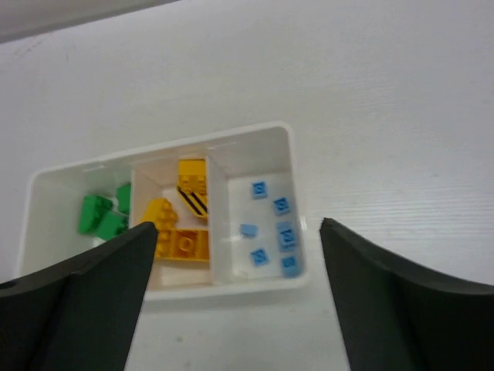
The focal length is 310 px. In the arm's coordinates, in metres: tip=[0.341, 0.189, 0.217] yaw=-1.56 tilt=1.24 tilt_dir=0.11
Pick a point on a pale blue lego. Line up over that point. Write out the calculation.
Pale blue lego: pixel (248, 229)
Where the gripper would land: (289, 264)
Error right in the image ≈ -0.042 m
Error up in the image ≈ 0.036 m
Image right, in the arm's axes = (cos(yaw), sin(yaw)) = (cos(-1.56), sin(-1.56)) = (0.011, -1.000)
Image up, in the arm's axes = (-sin(yaw), cos(yaw)) = (1.000, 0.011)
Move = error right · image right + error up · image up = -0.042 · (0.011, -1.000) + 0.036 · (1.000, 0.011) = (0.036, 0.042) m
Goal = tip + move = (0.341, 0.189) + (0.036, 0.042) = (0.377, 0.231) m
Distance to move = √(0.036² + 0.042²) = 0.055 m
Lined up before moving (within 0.02 m)? 0.055 ≥ 0.02, so no
